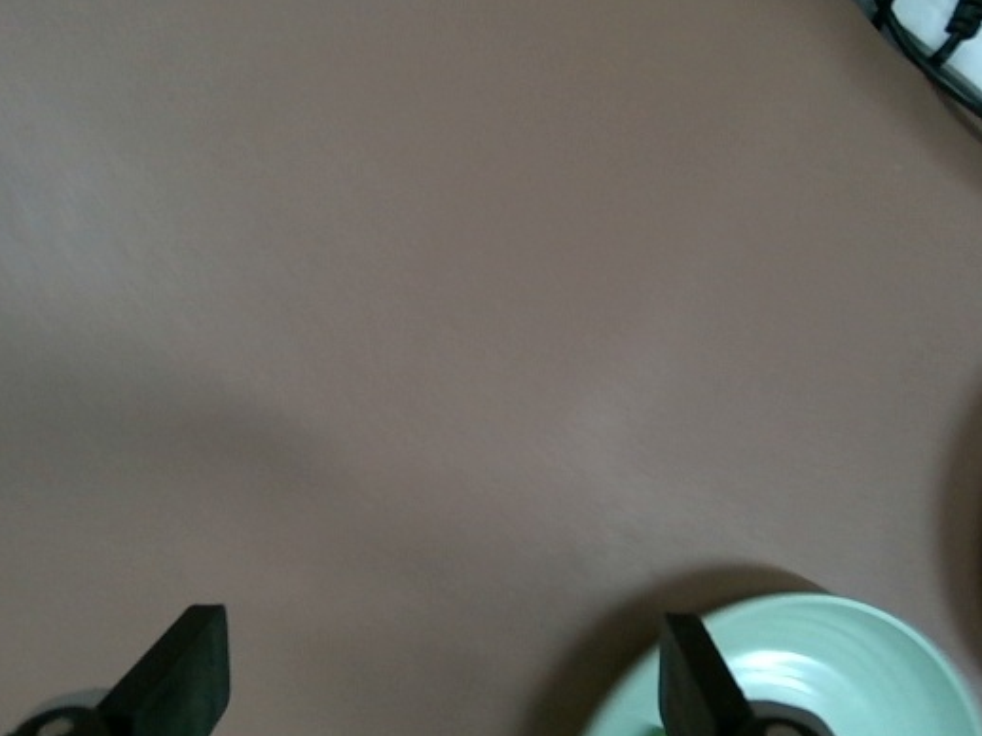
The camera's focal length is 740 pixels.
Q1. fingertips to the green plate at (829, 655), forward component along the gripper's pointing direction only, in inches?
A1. 5.6 in in the pointing direction.

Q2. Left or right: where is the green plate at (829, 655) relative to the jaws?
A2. From what I can see, right.

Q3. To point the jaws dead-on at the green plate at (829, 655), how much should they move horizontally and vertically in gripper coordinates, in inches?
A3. It's 6.1 in to the right and 2.9 in down.

